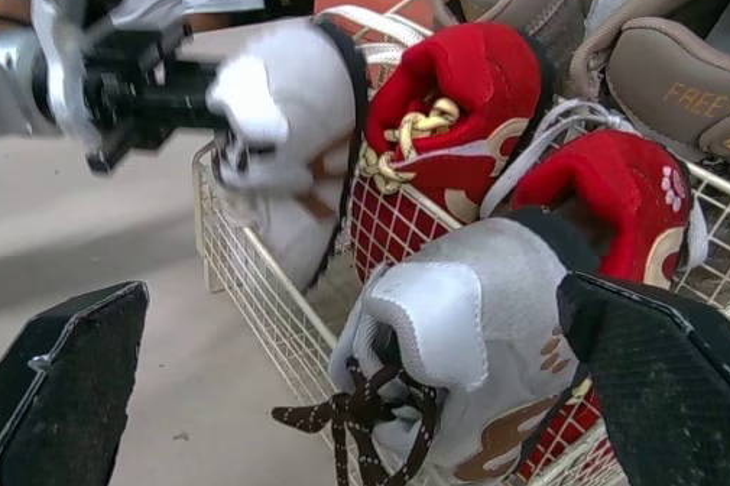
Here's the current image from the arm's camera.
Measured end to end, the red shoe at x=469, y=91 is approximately 14.2cm.
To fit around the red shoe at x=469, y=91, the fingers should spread 6.3cm.
